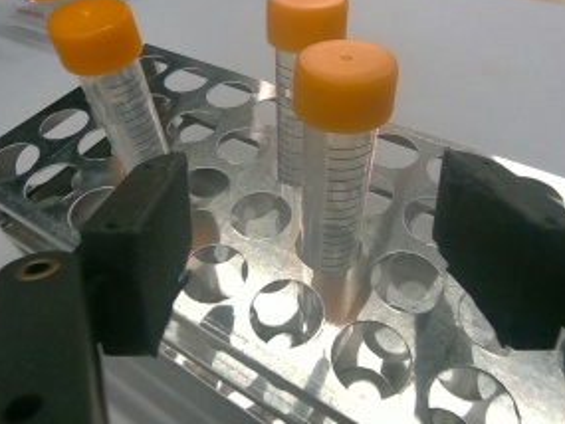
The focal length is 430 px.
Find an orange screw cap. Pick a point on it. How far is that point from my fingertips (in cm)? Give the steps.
Where the fingertips would meet: at (317, 211), depth ≈ 11.2 cm
Orange screw cap: at (92, 28), depth ≈ 10.1 cm
Ahead = object depth - fingertip depth = 10.1 - 11.2 = -1.1 cm
Right of the fingertips ≈ -5.4 cm
Down from the fingertips ≈ -4.4 cm
Distance = √(ahead² + right² + down²) = √((-1.1)² + (-5.4)² + (-4.4)²) = 7.1 cm
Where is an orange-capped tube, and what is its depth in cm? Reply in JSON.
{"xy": [345, 70], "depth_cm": 8.1}
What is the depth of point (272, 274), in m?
0.12
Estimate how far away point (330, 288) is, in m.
0.11
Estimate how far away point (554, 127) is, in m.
0.26
